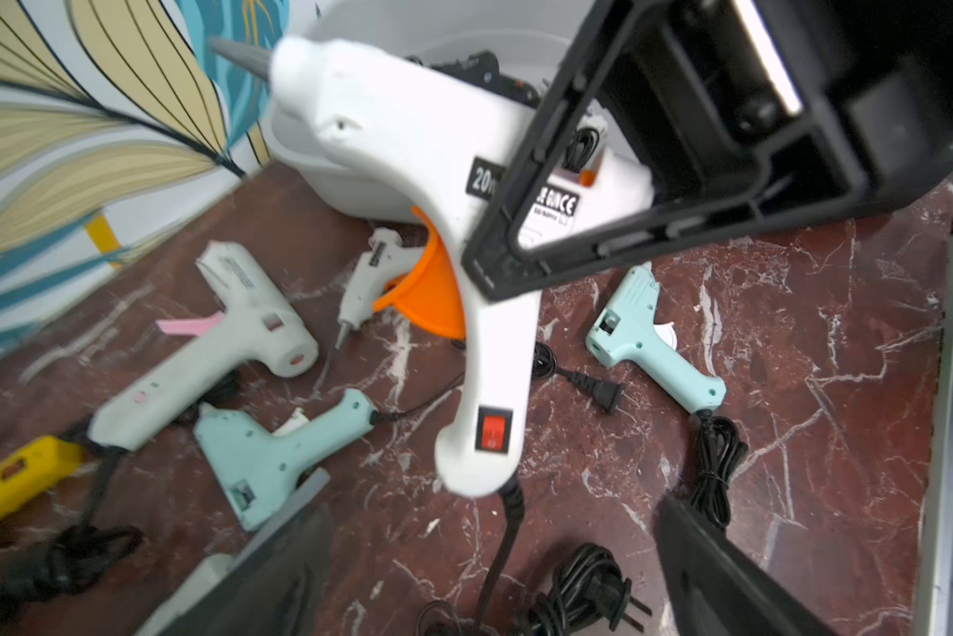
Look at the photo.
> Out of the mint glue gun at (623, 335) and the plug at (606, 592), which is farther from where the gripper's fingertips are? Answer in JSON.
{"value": "mint glue gun"}
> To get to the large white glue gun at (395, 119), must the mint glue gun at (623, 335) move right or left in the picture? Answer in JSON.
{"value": "left"}
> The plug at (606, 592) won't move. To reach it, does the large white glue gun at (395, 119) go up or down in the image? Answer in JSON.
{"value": "down"}
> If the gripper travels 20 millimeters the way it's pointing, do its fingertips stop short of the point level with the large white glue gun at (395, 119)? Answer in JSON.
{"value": true}
